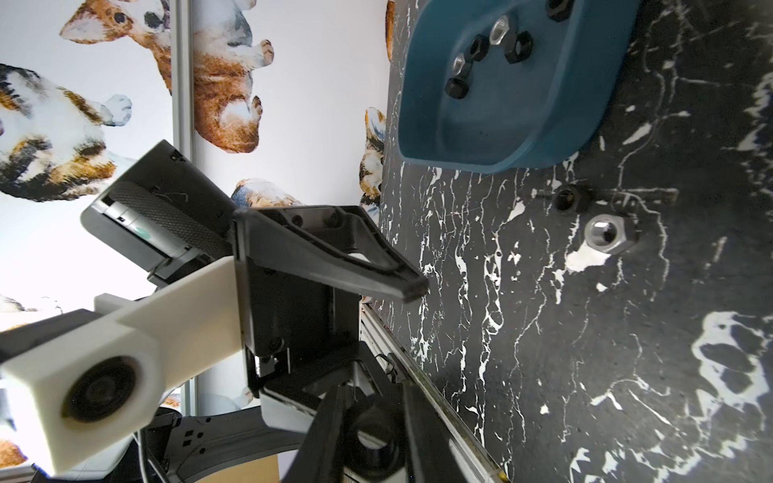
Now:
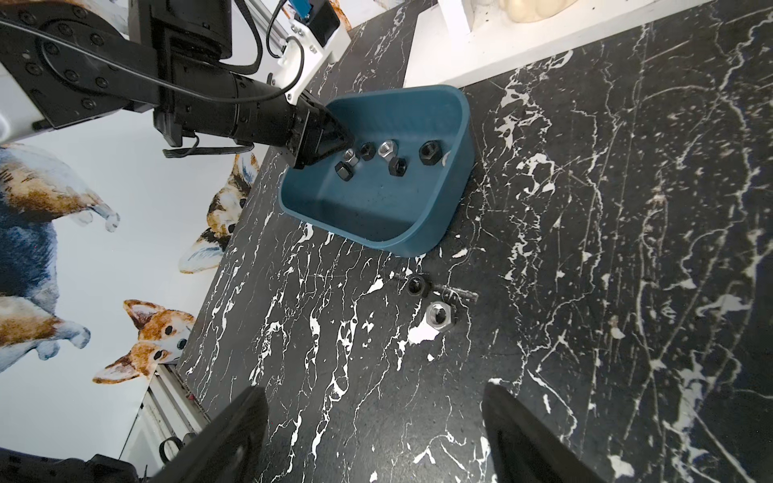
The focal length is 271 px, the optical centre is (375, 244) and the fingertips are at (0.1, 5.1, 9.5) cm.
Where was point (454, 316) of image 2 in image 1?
[634, 230]
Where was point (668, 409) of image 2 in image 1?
out of view
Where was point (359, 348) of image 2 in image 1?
[508, 282]
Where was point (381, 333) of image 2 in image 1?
[531, 264]
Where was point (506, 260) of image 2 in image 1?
[740, 116]
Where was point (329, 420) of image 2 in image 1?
[491, 352]
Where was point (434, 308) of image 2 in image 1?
[595, 226]
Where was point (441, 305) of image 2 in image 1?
[607, 220]
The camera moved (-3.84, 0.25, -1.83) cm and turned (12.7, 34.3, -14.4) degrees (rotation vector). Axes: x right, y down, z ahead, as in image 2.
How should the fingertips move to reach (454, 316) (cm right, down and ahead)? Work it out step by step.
Match in image 1: (634, 230)
Lens distortion: small
Without the rotation = (634, 230) rotated by (-12.7, -34.3, 14.4) degrees = (414, 319)
Parallax in x = 414 − 454 = -40 px
Pixels from centre = 414 − 375 = 39 px
Depth = (focal length × move right − pixels from centre × move ahead) ÷ parallax = (271 × (-3.84) − 39 × (-1.83)) ÷ (-40) = (-1040.64 − (-71.37)) ÷ (-40) = -969.27 ÷ (-40) = 24.2 cm
Right of the camera ≈ 7.1 cm
Down from the camera ≈ 6.0 cm
Offset = (right, down, depth) − fingertips = (7.1, 6.0, 24.2) − (0.1, 5.1, 9.5) = (7.0, 0.9, 14.7) cm
Between the fingers? no
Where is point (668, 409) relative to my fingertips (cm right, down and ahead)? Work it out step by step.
Match in image 1: out of view, so can't triangulate
Depth ≈ 15.9 cm
Right of the camera ≈ 17.3 cm
Down from the camera ≈ 9.0 cm
Offset = (right, down, depth) − fingertips = (17.3, 9.0, 15.9) − (0.1, 5.1, 9.5) = (17.2, 3.9, 6.4) cm
Between the fingers? no
